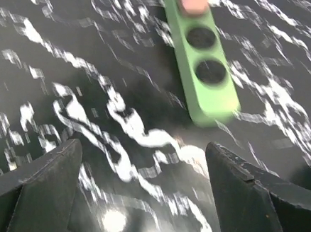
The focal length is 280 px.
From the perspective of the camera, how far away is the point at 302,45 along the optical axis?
15.26 inches

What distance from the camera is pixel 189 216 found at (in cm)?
26.4

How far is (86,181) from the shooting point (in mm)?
255

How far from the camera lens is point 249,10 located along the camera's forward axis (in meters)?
0.392

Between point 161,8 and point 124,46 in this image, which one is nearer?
point 124,46

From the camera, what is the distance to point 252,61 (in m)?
0.356

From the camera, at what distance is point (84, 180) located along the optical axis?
0.255m

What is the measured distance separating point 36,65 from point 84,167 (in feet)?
0.403

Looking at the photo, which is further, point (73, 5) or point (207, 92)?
point (73, 5)

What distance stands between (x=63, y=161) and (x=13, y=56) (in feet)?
0.719

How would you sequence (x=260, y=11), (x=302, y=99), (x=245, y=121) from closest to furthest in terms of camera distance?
(x=245, y=121), (x=302, y=99), (x=260, y=11)

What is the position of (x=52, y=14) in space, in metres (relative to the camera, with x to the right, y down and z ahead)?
(-0.121, -0.120, 0.320)

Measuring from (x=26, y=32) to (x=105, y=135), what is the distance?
0.150 meters

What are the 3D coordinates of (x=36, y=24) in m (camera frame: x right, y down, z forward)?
(-0.136, -0.105, 0.310)

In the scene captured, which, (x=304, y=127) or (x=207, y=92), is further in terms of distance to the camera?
(x=304, y=127)

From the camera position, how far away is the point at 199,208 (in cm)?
26.8

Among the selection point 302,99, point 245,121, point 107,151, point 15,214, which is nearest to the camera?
point 15,214

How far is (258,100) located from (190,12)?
131 mm

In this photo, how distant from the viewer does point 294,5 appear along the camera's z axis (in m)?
0.417

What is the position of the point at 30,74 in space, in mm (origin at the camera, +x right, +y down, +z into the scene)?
(-131, -43, 285)

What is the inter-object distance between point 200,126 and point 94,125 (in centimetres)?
11.3

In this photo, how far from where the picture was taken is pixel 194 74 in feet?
0.960

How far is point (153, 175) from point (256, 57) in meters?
0.208
